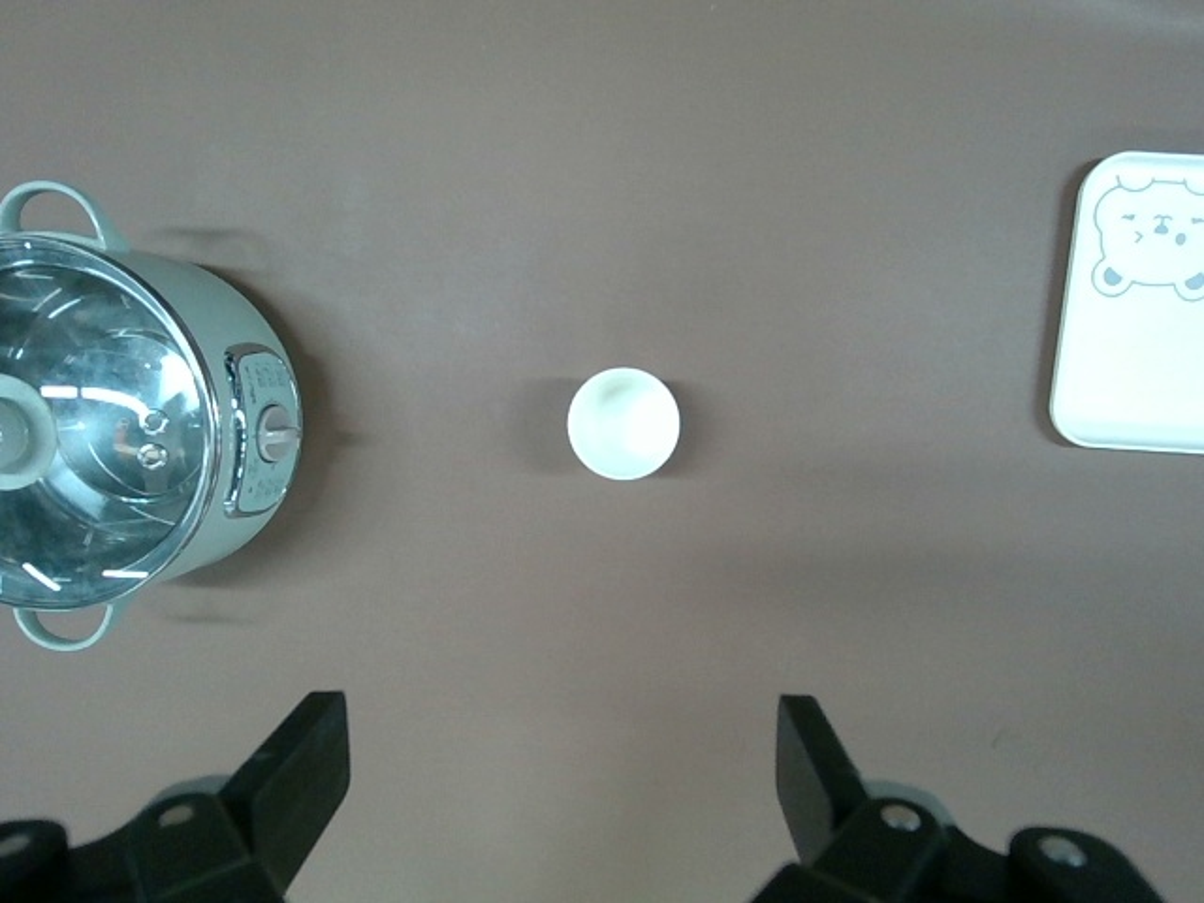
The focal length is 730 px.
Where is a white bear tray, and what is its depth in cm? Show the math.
Location: (1135, 379)
Endpoints: (1125, 151), (1125, 448)
Apparent size = 448 − 151 = 297 px
True size ≈ 22.4 cm
Depth = focal length × true size / apparent size = 730 × 22.4 / 297 = 55.1 cm
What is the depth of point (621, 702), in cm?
61.4
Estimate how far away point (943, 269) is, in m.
0.563
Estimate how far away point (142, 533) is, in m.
0.502
